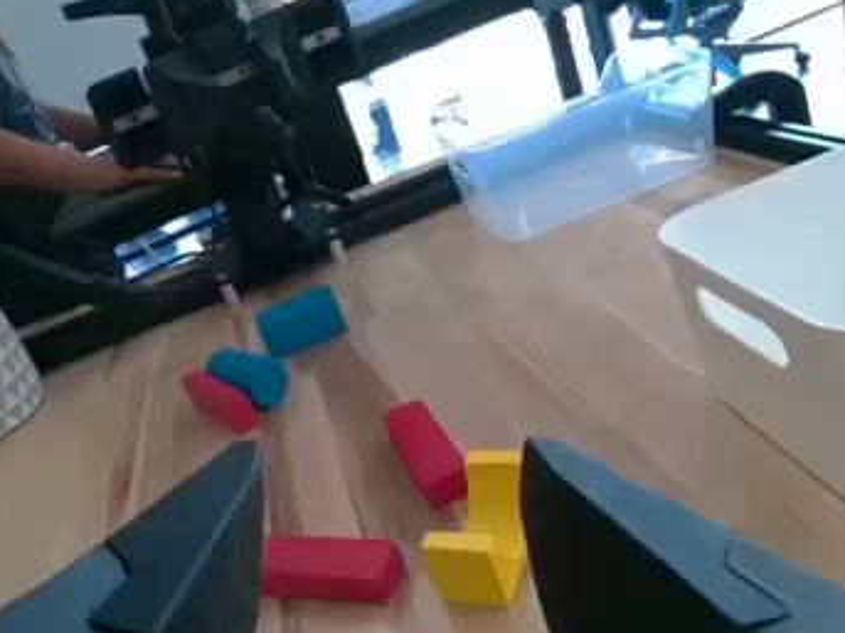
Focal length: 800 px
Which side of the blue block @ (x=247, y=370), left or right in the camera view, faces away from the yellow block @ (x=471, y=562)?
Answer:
left
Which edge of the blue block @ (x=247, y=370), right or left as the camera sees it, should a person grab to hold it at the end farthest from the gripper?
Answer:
left
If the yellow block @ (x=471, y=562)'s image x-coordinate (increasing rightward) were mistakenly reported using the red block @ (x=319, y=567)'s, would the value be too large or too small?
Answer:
too small
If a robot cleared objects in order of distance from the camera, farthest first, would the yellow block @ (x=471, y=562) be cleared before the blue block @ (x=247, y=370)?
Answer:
no
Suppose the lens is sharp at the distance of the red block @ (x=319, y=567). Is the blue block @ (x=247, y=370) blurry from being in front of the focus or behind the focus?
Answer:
behind the focus
